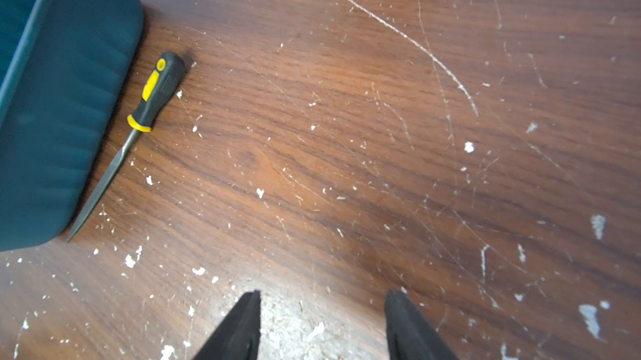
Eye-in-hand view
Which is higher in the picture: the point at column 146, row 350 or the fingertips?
the fingertips

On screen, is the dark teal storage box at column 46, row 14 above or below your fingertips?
above

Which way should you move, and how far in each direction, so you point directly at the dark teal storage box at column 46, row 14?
left by 17.4 centimeters and up by 9.8 centimeters

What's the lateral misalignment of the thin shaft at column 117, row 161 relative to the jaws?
left by 16.9 centimeters

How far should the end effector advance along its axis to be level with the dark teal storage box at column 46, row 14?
11.8 centimeters

